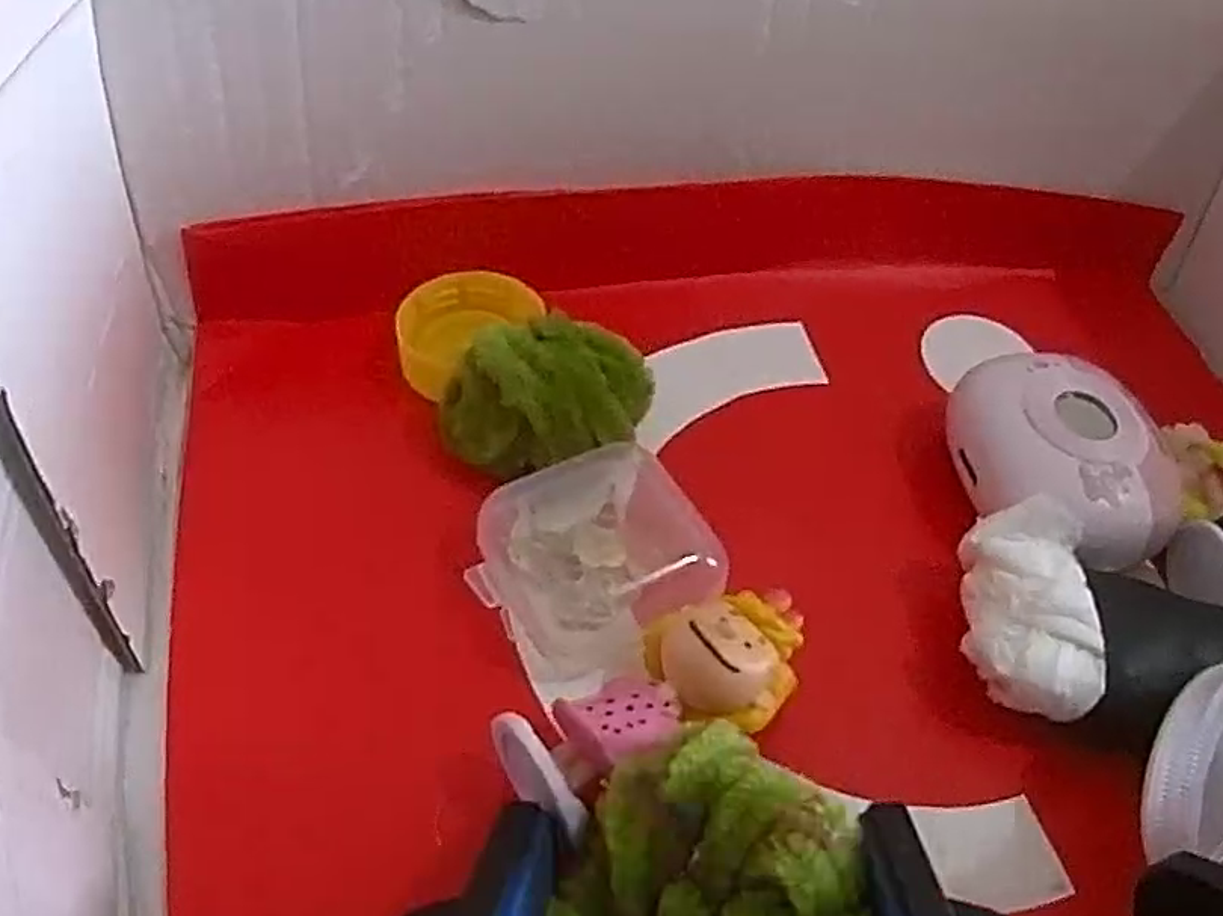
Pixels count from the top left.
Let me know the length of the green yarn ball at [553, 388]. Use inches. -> roughly 1.5 in
